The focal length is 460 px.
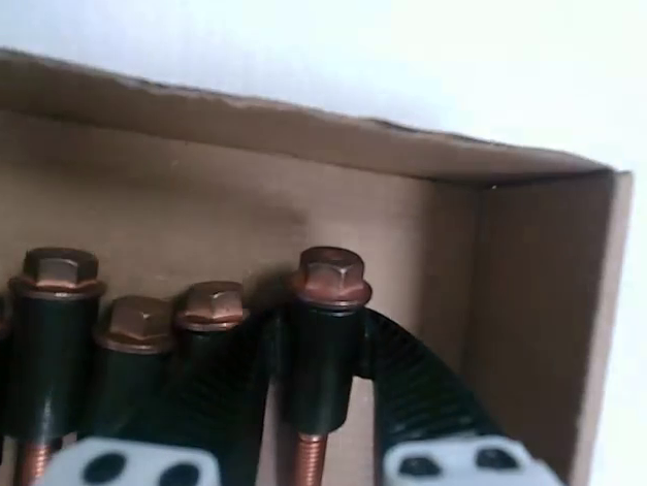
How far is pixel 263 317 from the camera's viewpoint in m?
0.12

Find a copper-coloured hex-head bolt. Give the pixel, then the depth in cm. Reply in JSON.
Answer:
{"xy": [329, 277], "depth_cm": 10.9}

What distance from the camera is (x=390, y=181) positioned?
0.443 feet

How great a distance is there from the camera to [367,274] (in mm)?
136

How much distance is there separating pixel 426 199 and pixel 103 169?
8.9 cm

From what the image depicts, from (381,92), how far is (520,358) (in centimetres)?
8.2

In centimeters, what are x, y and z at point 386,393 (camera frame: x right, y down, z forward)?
(1.3, 3.0, 9.4)

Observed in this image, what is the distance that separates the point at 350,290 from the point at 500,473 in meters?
0.05

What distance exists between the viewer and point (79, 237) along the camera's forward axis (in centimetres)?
12.3

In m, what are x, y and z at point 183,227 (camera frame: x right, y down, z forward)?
(-0.038, -0.004, 0.127)

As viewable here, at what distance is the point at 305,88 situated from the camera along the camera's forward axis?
13.1 centimetres

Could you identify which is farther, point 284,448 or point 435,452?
point 284,448

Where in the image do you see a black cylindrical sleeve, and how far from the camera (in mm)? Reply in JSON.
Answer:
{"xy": [318, 357], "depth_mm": 114}

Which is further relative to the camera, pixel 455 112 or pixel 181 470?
pixel 455 112

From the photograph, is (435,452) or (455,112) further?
(455,112)

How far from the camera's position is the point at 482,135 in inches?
5.51

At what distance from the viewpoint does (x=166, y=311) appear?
0.372 feet

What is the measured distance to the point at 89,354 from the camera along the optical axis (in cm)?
11.3

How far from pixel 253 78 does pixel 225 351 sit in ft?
0.24
